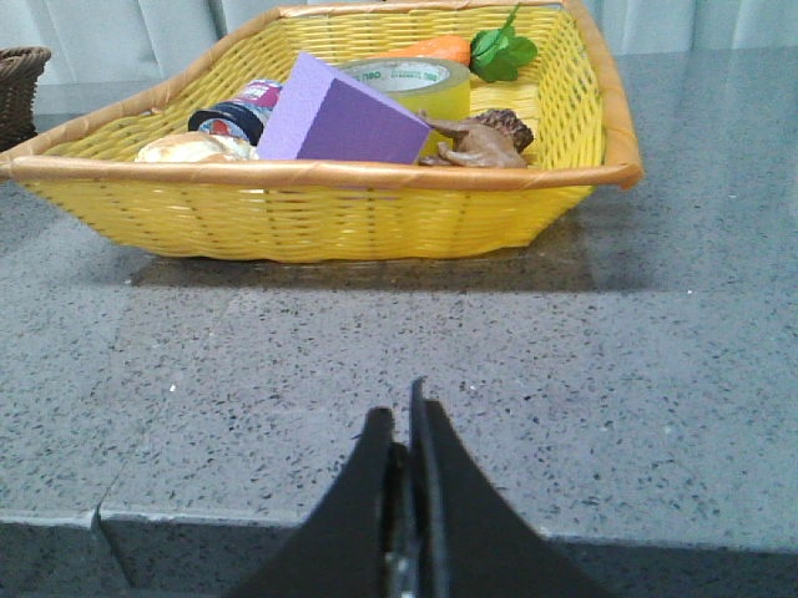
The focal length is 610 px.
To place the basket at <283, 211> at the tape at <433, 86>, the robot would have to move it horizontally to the right in the image.
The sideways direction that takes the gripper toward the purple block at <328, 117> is left.
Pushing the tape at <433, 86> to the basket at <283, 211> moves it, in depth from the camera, closer
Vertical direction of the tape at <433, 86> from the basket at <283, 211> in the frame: up
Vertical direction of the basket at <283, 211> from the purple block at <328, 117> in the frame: down
